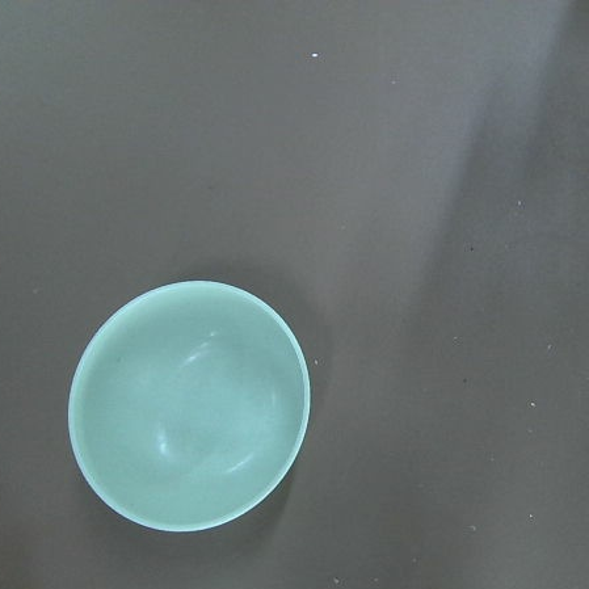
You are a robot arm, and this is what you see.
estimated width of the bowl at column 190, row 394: 13 centimeters
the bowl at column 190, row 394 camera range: 38 centimeters
